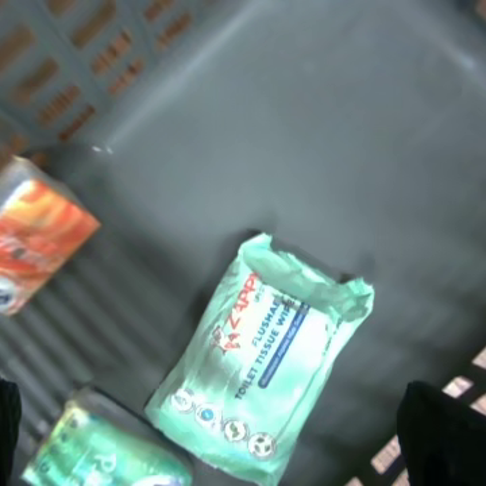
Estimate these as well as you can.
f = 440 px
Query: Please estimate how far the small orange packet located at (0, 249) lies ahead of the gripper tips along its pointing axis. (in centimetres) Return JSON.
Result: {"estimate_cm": 12}
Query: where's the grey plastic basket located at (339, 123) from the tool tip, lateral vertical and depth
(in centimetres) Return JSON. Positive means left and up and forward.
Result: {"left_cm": -8, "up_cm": 2, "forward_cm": 19}
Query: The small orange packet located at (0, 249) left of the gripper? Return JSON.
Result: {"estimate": true}
